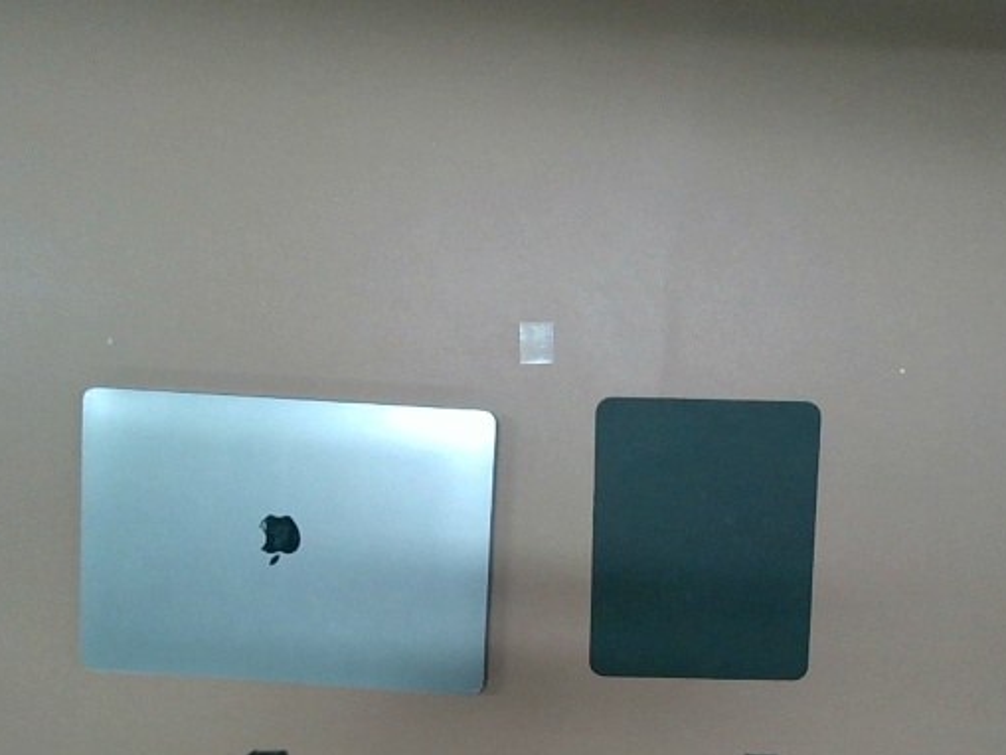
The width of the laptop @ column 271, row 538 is 20.7 centimeters.
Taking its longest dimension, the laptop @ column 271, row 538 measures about 30.1 centimeters.
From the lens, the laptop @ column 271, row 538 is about 55.8 centimeters away.
